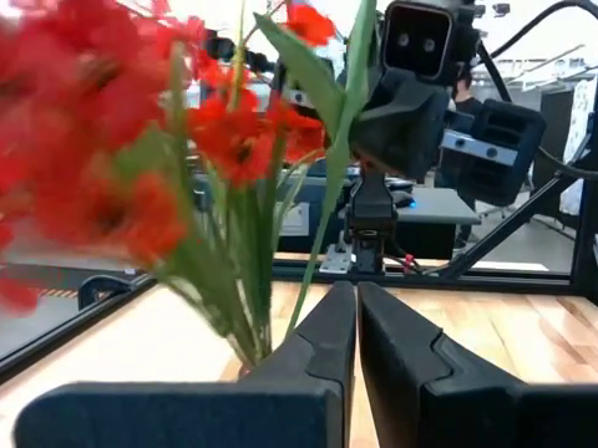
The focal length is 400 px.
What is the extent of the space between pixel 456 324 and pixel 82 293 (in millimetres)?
542

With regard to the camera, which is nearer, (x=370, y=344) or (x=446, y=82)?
(x=370, y=344)

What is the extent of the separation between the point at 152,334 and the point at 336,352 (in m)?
0.51

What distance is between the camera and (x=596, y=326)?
1.726 feet

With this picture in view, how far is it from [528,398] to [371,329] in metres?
0.05

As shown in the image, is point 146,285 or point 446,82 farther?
point 146,285

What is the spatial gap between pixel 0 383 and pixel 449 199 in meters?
1.11

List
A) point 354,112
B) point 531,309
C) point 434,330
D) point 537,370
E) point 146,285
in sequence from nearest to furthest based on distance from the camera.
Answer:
point 434,330 → point 354,112 → point 537,370 → point 531,309 → point 146,285

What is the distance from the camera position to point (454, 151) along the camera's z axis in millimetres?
257

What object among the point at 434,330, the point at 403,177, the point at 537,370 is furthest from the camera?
the point at 537,370

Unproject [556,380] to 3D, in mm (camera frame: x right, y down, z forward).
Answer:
(275, 167, 411)

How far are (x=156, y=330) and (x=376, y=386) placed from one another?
50.9cm

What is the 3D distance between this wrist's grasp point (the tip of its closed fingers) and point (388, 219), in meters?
0.57

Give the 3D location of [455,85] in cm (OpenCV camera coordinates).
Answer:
(10.5, -9.3, 26.4)

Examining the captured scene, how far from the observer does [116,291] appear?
2.054 feet

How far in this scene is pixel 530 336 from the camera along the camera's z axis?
0.50 metres

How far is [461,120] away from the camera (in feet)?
0.82

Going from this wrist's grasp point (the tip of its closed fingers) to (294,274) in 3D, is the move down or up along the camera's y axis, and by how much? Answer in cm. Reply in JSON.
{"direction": "down", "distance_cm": 6.9}

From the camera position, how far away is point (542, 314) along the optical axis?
56.8 centimetres

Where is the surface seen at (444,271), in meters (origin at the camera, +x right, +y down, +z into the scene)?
(0.247, 0.082, 0.673)

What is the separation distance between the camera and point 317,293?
658 millimetres

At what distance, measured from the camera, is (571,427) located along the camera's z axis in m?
0.03

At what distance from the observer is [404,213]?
1.00 meters

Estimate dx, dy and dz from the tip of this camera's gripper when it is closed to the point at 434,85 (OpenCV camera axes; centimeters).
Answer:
(7.4, -11.3, 15.6)

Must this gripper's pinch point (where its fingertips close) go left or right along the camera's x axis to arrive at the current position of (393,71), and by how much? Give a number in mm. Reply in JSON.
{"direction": "right", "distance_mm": 45}

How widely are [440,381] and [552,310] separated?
0.65 m

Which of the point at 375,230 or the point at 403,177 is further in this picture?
the point at 375,230
